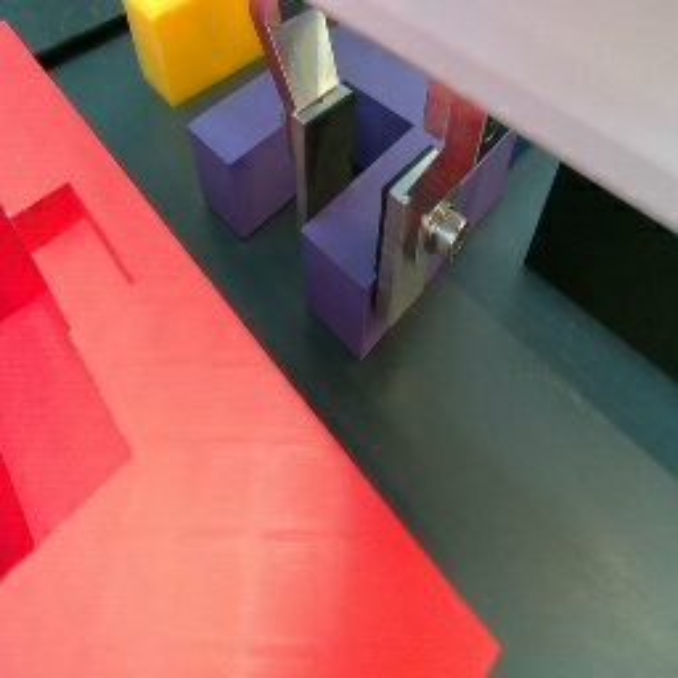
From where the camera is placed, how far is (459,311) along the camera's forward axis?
0.16 m

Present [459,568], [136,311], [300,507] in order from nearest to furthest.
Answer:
[300,507]
[136,311]
[459,568]

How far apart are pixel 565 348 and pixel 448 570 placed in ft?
0.26

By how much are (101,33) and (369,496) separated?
31.3 centimetres

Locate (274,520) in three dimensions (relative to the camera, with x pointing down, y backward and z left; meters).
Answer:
(0.024, -0.074, 0.010)

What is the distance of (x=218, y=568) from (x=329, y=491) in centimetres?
2.1

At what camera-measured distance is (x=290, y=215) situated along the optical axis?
0.19 m

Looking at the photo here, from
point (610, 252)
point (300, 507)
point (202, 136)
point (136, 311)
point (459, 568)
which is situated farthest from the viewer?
point (202, 136)

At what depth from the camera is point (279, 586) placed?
69mm

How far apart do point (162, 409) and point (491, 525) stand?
3.84 inches

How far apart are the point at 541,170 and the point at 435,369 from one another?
10.8 cm

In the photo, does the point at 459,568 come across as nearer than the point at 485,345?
Yes

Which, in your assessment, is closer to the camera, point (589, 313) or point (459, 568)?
point (459, 568)

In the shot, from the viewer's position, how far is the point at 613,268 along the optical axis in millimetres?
146

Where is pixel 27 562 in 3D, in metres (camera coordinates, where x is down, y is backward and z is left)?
(0.029, -0.071, 0.052)

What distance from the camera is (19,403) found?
0.14 metres

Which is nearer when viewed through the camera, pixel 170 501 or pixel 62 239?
pixel 170 501

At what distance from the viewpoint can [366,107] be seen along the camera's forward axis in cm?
19.8

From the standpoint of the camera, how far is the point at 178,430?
8.2cm

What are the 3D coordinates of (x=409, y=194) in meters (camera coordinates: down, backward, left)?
(-0.031, -0.117, -0.022)

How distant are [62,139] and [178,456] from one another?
0.10 m

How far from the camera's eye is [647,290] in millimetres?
140

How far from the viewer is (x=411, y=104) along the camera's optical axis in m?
0.19
